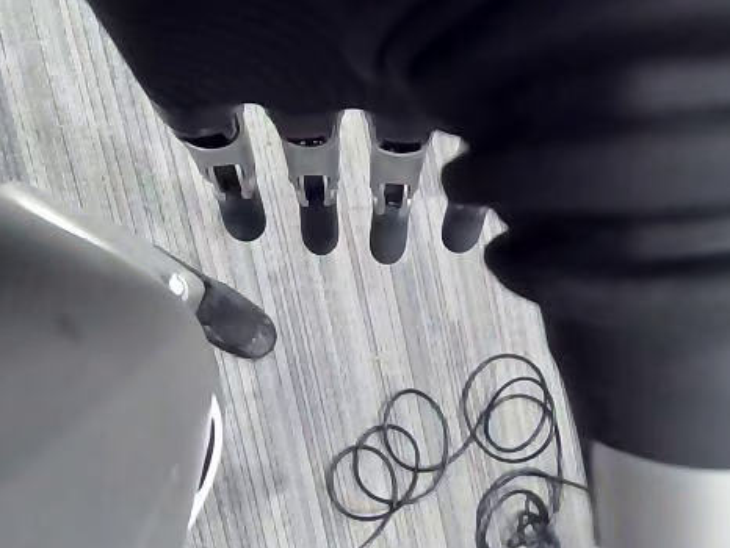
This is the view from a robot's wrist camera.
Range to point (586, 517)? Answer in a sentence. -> The camera is separated from point (586, 517) by 0.781 meters.
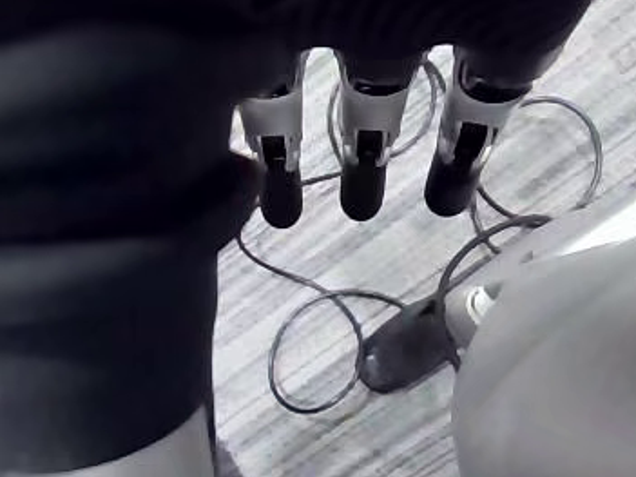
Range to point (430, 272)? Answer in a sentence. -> The camera is separated from point (430, 272) by 0.546 meters.
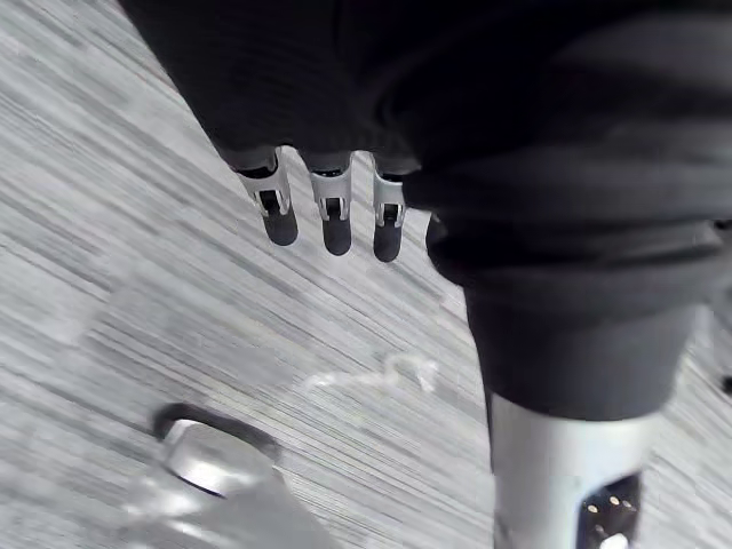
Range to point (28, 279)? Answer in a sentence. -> The camera is separated from point (28, 279) by 0.441 meters.
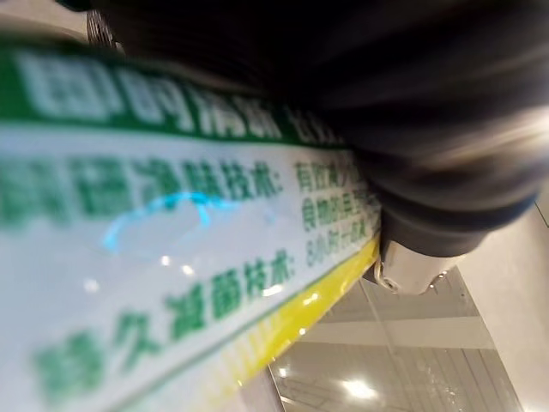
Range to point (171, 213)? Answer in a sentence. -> The camera is separated from point (171, 213) by 0.046 meters.
